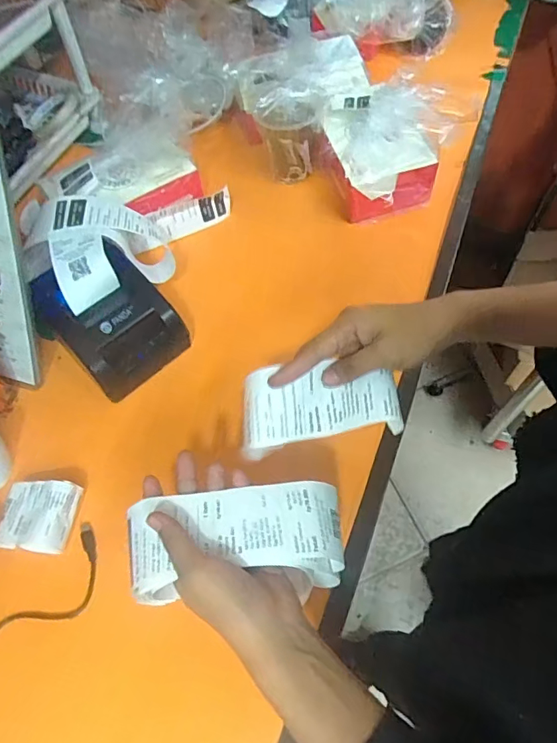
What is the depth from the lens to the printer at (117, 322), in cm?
51.5
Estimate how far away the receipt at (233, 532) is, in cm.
32.0
